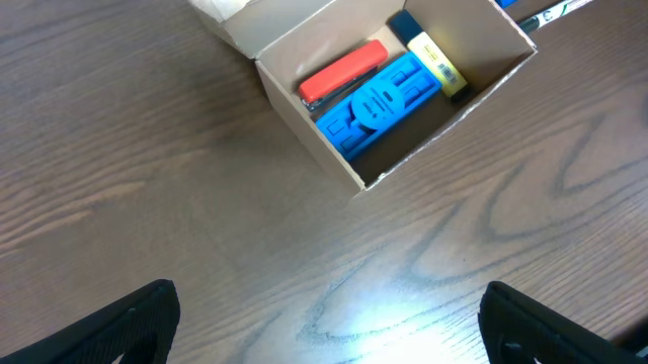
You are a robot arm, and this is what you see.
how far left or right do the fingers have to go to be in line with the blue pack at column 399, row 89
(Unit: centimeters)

Right by 7.6 cm

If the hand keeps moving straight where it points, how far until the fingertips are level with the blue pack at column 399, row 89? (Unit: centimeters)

27.8 cm

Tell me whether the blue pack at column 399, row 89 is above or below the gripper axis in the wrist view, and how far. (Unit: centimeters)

Up by 0.9 cm

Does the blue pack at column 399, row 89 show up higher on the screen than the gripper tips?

Yes

